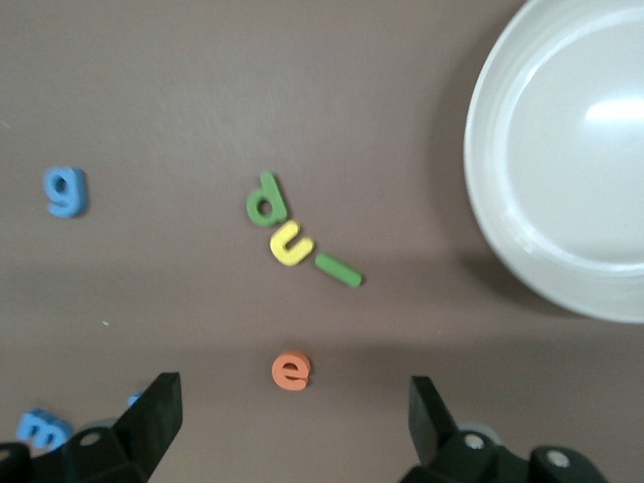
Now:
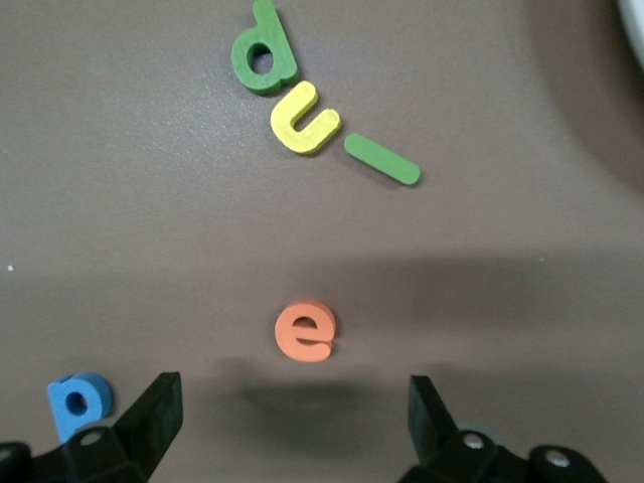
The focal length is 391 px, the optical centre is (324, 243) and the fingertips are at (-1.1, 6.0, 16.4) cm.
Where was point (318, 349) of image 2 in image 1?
[298, 382]
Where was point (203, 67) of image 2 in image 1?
[229, 211]
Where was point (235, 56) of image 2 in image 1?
[249, 206]
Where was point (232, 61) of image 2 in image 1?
[247, 209]
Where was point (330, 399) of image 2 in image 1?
[306, 414]
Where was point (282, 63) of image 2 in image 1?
[277, 210]
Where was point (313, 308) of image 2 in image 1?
[295, 358]
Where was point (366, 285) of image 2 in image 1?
[330, 344]
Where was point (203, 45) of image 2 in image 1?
[229, 197]
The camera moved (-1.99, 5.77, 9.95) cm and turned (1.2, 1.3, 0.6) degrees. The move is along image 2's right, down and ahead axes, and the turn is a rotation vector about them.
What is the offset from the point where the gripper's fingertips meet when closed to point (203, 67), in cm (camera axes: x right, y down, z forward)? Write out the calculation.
Same point in image 1: (229, 211)
Lens distortion: small
Without the rotation = (229, 211) rotated by (-1.2, -1.3, -0.6) degrees = (219, 220)
Shift in y = 220 - 67 = 153 px
Pixels from centre = 220 - 243 = -23 px
Depth = (focal length * move down - pixels from centre * move ahead) / shift = (391 * 5.77 - (-23) * 9.95) / 153 = (2256.07 - (-228.85)) / 153 = 2484.92 / 153 = 16.2 cm
Right of the camera = (x - centre x) * depth / focal length = (203 - 324) * 16.2 / 391 = -5.0 cm
Down from the camera = (y - centre y) * depth / focal length = (67 - 243) * 16.2 / 391 = -7.3 cm
Offset = (right, down, depth) - fingertips = (-5.0, -7.3, 16.2) - (-1.1, 6.0, 16.4) = (-3.9, -13.3, -0.2) cm
Would the fingertips close on that exact spot? no
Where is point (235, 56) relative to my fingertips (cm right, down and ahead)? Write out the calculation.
Same point in image 1: (249, 206)
Lens distortion: small
Without the rotation = (249, 206) rotated by (-1.2, -1.3, -0.6) degrees = (240, 215)
Shift in y = 215 - 56 = 159 px
Pixels from centre = 215 - 243 = -28 px
Depth = (focal length * move down - pixels from centre * move ahead) / shift = (391 * 5.77 - (-28) * 9.95) / 159 = (2256.07 - (-278.6)) / 159 = 2534.67 / 159 = 15.9 cm
Right of the camera = (x - centre x) * depth / focal length = (235 - 324) * 15.9 / 391 = -3.6 cm
Down from the camera = (y - centre y) * depth / focal length = (56 - 243) * 15.9 / 391 = -7.6 cm
Offset = (right, down, depth) - fingertips = (-3.6, -7.6, 15.9) - (-1.1, 6.0, 16.4) = (-2.5, -13.6, -0.5) cm
Would the fingertips close on that exact spot? no
